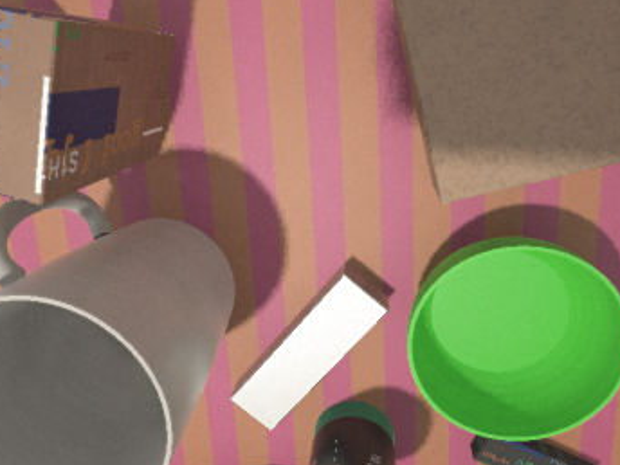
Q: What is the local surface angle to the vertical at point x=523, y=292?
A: 90 deg.
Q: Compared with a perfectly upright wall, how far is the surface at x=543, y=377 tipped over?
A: 33 deg.
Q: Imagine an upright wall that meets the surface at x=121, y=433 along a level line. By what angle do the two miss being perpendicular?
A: 87 deg.
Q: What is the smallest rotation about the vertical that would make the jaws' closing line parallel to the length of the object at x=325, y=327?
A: 51 deg.
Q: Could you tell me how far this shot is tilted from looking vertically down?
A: 18 deg.
